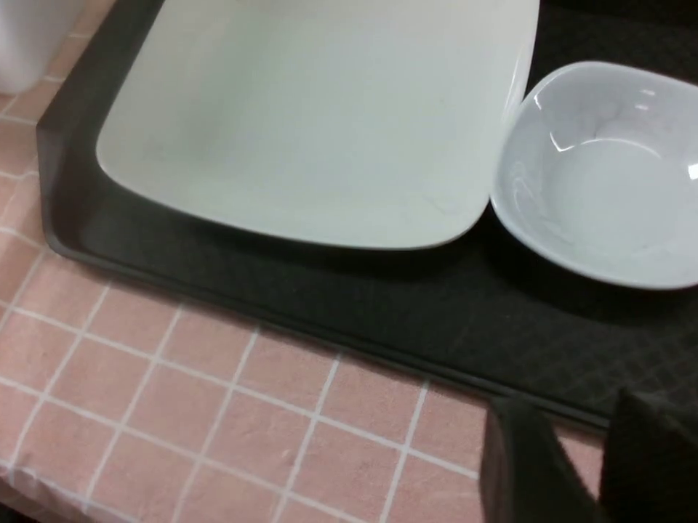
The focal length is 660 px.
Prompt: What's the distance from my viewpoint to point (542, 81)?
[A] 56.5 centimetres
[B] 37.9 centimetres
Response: [B]

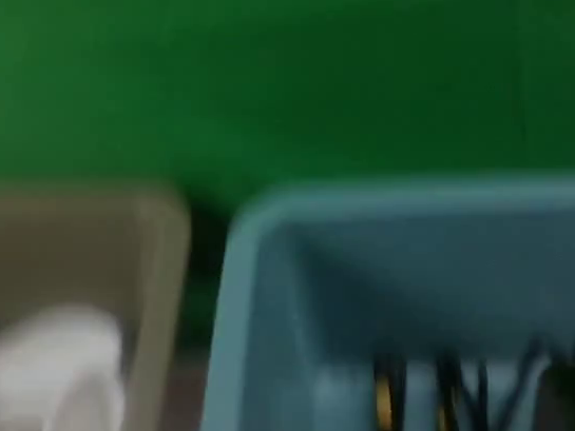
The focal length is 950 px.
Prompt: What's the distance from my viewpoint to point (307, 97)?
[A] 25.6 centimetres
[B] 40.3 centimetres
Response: [B]

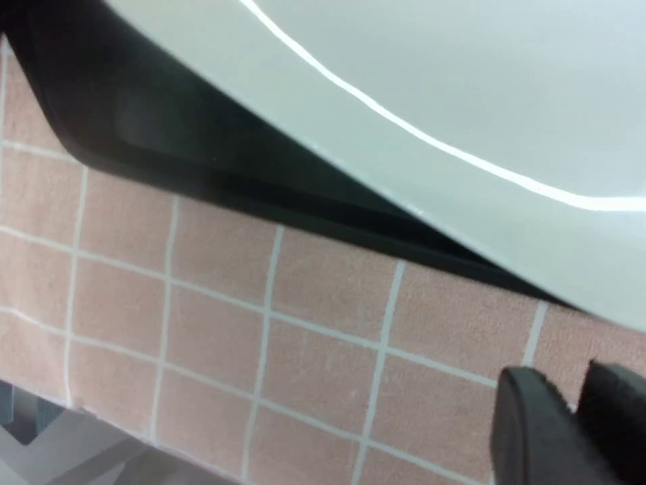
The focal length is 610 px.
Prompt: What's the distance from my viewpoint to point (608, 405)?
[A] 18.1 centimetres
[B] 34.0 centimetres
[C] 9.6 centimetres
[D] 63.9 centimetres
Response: [C]

